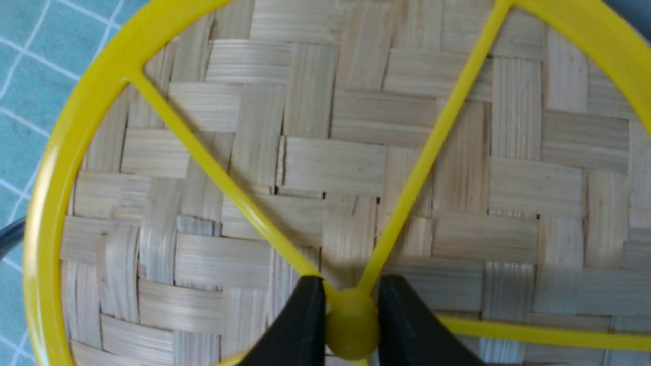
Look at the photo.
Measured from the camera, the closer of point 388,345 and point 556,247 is point 388,345.
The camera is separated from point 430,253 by 5.1 in.
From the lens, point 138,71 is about 5.7 in away.
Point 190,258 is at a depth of 5.6 in.
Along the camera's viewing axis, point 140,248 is 5.6 in out.
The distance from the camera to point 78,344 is 6.0 in.
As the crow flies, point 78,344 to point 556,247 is 6.0 in.
